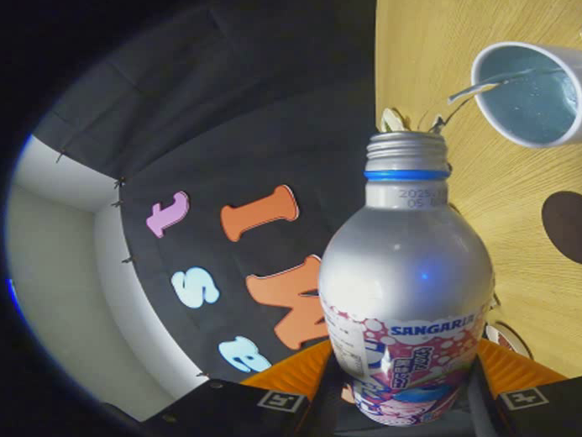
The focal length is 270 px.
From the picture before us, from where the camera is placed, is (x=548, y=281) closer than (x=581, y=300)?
No

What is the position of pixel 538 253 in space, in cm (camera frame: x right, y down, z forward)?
(23.6, 3.5, 18.5)

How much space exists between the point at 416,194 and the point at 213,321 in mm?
943

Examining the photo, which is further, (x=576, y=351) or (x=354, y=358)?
(x=576, y=351)

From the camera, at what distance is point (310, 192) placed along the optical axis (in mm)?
792

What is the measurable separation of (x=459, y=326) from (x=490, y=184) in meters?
0.256

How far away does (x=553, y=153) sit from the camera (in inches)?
4.66

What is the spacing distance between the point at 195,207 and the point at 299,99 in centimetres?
50.2

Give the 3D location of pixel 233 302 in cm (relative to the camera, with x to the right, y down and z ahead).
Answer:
(-20.4, 29.4, 84.7)

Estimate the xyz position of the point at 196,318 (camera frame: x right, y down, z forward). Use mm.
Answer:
(-364, 378, 884)

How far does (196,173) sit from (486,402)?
949mm

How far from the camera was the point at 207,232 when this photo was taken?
34.38 inches

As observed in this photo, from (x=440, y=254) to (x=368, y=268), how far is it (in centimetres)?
2.0

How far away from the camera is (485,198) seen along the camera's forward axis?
27.0cm

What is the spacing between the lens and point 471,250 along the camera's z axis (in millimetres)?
66

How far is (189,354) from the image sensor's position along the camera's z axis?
901mm

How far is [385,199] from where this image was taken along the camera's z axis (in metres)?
0.078

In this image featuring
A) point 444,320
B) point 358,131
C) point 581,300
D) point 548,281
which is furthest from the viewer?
point 358,131

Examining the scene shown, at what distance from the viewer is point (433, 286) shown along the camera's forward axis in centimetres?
6.2

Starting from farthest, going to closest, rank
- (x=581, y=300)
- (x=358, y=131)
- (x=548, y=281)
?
(x=358, y=131) → (x=548, y=281) → (x=581, y=300)

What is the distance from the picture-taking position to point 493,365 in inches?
2.76

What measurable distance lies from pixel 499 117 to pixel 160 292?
109.0 cm

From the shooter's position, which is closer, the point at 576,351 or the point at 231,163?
the point at 576,351
